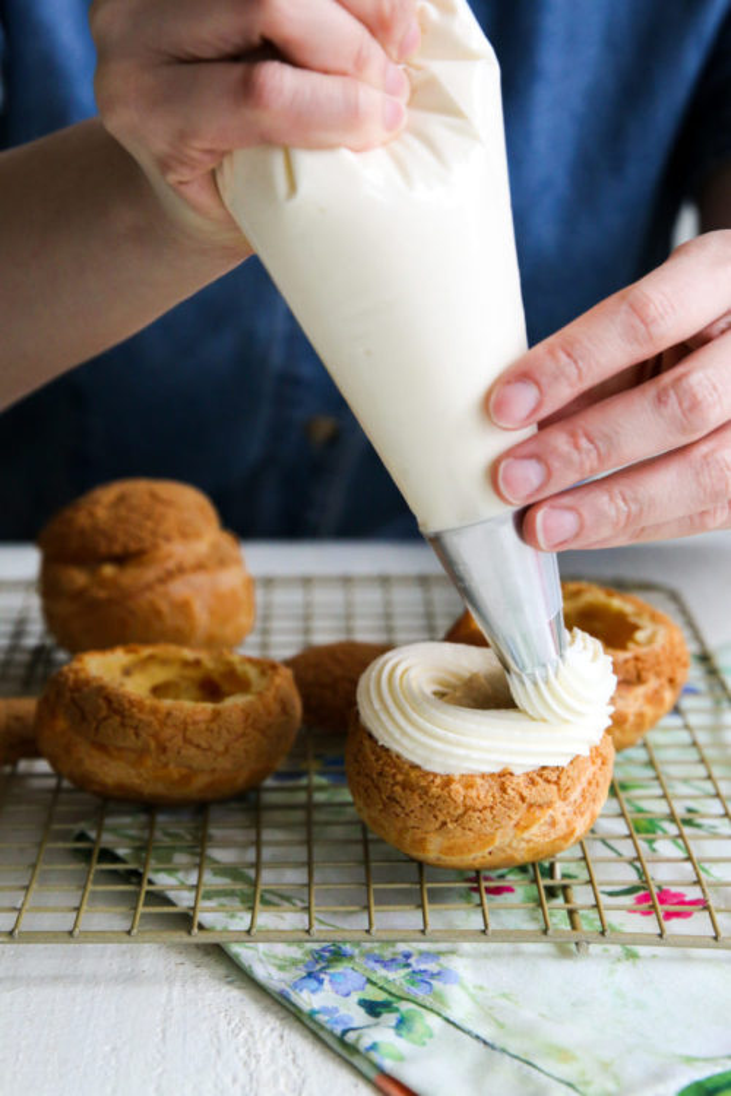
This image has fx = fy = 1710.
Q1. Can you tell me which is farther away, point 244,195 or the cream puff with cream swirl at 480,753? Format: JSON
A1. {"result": "cream puff with cream swirl at 480,753"}

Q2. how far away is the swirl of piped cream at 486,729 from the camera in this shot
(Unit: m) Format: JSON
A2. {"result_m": 0.468}

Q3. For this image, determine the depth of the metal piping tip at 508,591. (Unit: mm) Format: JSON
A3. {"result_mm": 438}

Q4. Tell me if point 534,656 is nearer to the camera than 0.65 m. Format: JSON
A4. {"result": true}

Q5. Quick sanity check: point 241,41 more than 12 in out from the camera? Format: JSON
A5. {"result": true}

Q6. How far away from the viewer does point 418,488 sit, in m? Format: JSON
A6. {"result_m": 0.417}

